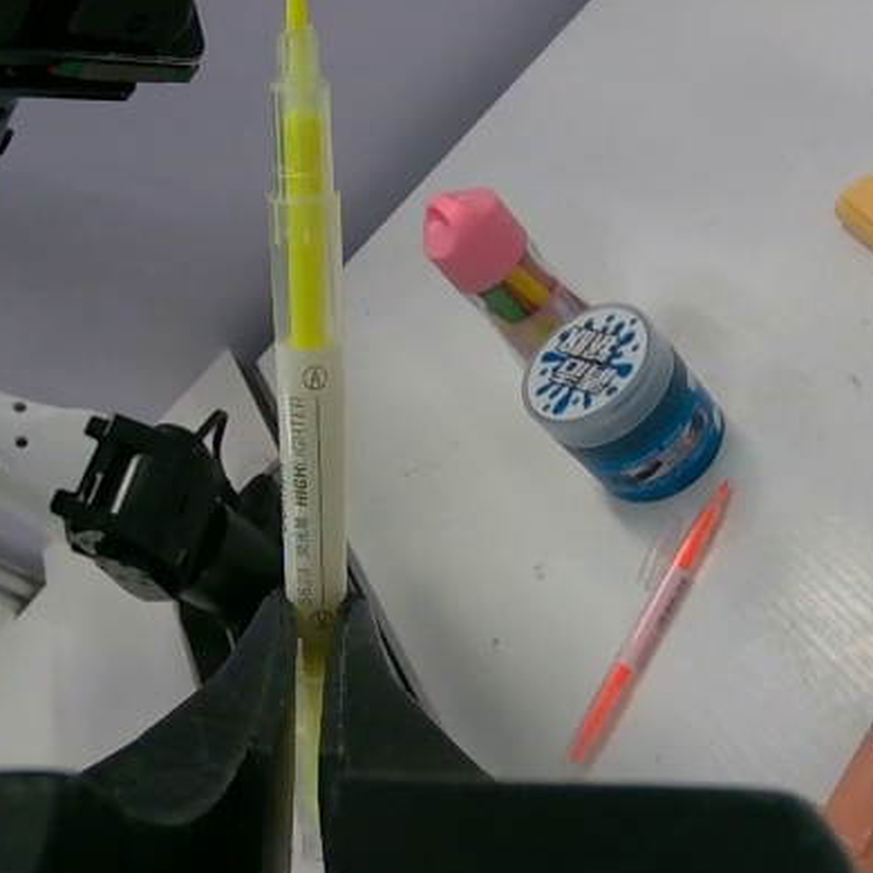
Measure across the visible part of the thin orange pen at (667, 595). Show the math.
True size ≈ 13.6 cm
Edge pixels: (575, 762), (729, 484)
Size in pixels = √((729 − 575)² + (762 − 484)²) = 318 px
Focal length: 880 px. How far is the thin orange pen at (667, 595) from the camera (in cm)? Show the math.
Depth = focal length × true size ÷ size in pixels = 880 × 13.6 ÷ 318 = 37.6 cm
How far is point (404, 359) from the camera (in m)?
0.60
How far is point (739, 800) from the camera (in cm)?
3.3
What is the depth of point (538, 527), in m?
0.44
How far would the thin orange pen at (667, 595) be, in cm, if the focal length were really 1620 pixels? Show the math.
Depth = focal length × true size ÷ size in pixels = 1620 × 13.6 ÷ 318 = 69.3 cm
